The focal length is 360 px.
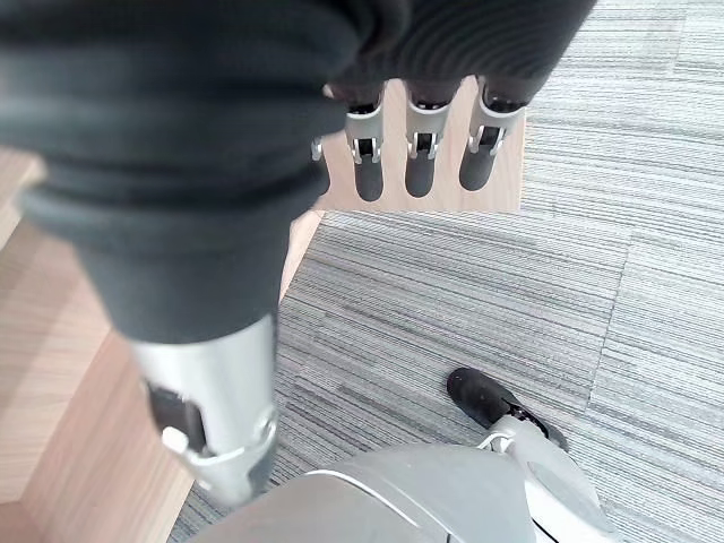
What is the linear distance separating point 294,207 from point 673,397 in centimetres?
64.5

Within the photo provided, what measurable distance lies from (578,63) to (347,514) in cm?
93.1

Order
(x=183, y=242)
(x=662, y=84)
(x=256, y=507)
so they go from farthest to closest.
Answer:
1. (x=662, y=84)
2. (x=256, y=507)
3. (x=183, y=242)

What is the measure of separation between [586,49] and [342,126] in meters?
0.95

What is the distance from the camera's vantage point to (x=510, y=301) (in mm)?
602

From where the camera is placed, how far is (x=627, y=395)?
50.5cm

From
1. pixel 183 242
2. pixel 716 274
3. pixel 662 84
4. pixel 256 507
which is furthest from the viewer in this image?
pixel 662 84

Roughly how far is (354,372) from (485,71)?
59.3 cm

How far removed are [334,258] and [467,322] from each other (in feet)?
0.98

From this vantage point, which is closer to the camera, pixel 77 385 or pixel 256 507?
pixel 256 507

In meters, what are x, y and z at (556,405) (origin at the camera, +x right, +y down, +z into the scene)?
(0.309, 0.172, 0.526)

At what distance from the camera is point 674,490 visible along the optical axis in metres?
0.45

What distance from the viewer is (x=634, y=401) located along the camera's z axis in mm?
499

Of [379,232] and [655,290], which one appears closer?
[655,290]

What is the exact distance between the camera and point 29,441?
567 mm

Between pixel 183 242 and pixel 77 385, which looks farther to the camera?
pixel 77 385

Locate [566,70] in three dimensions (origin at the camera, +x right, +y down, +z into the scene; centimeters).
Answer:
(45.0, -44.4, 72.7)

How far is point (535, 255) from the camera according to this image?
617 millimetres

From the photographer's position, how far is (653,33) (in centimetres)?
68.9

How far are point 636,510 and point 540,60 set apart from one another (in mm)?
607

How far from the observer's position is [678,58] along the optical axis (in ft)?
2.14

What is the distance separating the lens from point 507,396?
53.1 centimetres

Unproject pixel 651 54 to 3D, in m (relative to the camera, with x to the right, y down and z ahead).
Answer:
(0.586, -0.448, 0.674)
